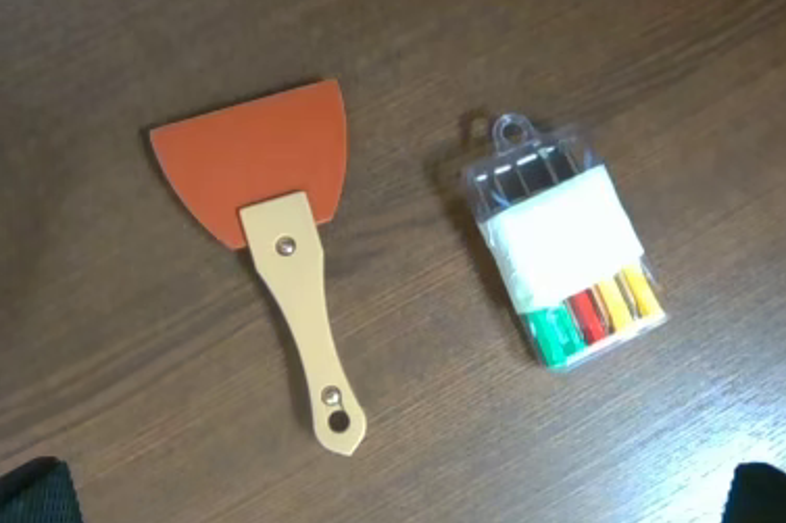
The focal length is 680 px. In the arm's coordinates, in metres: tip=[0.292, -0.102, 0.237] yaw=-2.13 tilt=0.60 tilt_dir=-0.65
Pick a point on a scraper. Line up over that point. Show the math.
Scraper: pixel (249, 157)
Spot straight below the gripper: (364, 398)
Offset right in the picture ≈ -0.060 m
Offset up in the picture ≈ 0.119 m
Picture right, in the arm's axes = (cos(yaw), sin(yaw)) = (cos(-2.13), sin(-2.13)) = (-0.531, -0.848)
Picture up, in the arm's axes = (-sin(yaw), cos(yaw)) = (0.848, -0.531)
Move = offset right · picture right + offset up · picture up = -0.060 · (-0.531, -0.848) + 0.119 · (0.848, -0.531) = (0.133, -0.012) m
New position = tip + move = (0.292, -0.102) + (0.133, -0.012) = (0.425, -0.114) m
Length of the move = √(0.133² + (-0.012)²) = 0.134 m
Already lined up (within 0.02 m)? 0.134 ≥ 0.02, so no
